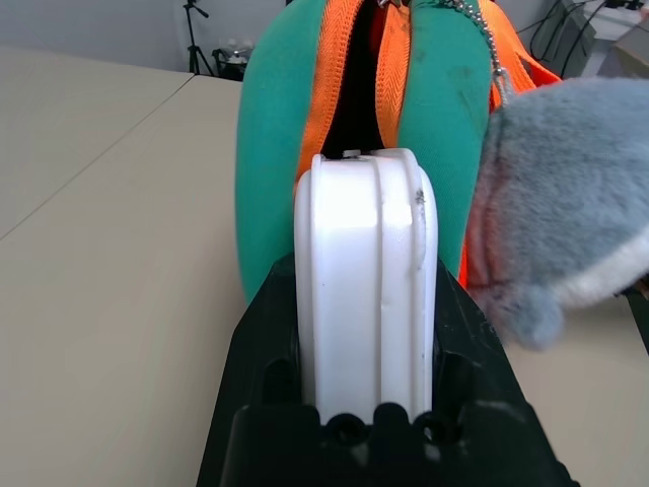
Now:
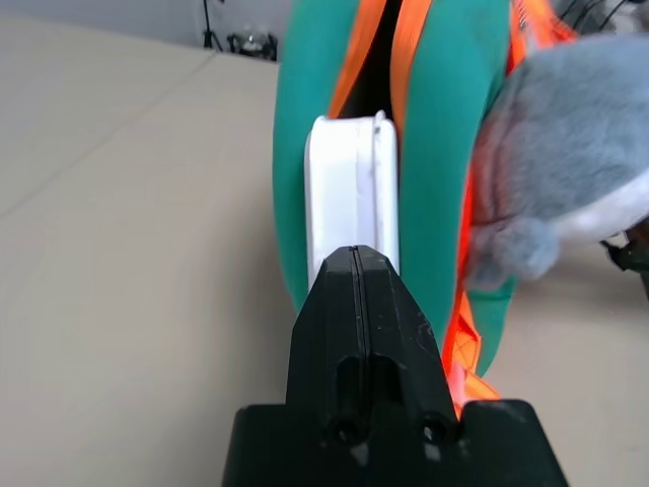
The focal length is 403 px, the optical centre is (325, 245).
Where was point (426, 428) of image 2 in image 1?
on the gripper
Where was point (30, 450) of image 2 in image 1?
out of view
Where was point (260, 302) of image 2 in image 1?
hidden
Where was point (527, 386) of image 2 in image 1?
hidden
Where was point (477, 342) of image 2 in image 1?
hidden
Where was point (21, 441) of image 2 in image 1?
out of view
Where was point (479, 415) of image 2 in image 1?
on the gripper
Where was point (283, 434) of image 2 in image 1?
on the gripper
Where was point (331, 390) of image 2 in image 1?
on the gripper
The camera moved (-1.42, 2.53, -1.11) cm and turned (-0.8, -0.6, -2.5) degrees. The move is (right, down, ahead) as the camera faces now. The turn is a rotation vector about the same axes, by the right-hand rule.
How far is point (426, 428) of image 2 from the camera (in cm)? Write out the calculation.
Same point in image 1: it moves with the camera, so can't triangulate
Depth by eye ≈ 6.6 cm
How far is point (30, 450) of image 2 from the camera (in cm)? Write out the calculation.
Same point in image 1: out of view, so can't triangulate
Depth by eye ≈ 22.9 cm
